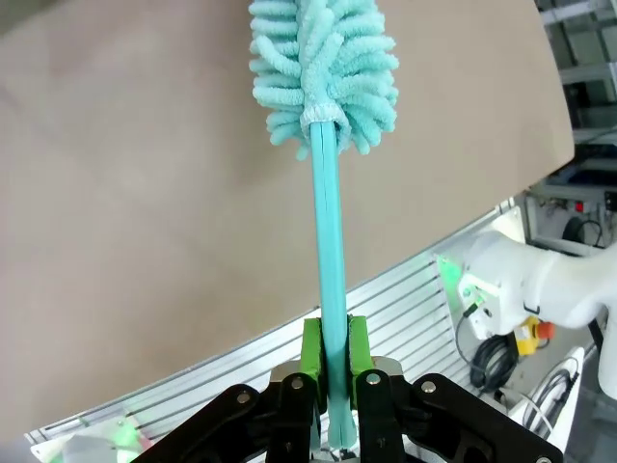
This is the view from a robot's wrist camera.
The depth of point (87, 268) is 287mm.
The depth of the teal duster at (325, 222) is 124mm.
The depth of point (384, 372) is 105mm.
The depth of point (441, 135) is 392mm.
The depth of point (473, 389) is 689mm.
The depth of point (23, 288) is 264mm.
